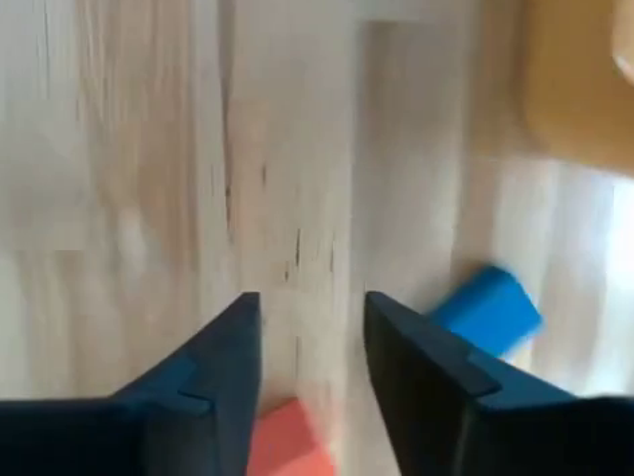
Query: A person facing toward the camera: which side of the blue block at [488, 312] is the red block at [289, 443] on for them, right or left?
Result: right
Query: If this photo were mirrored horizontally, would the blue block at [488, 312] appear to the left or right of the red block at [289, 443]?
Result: left
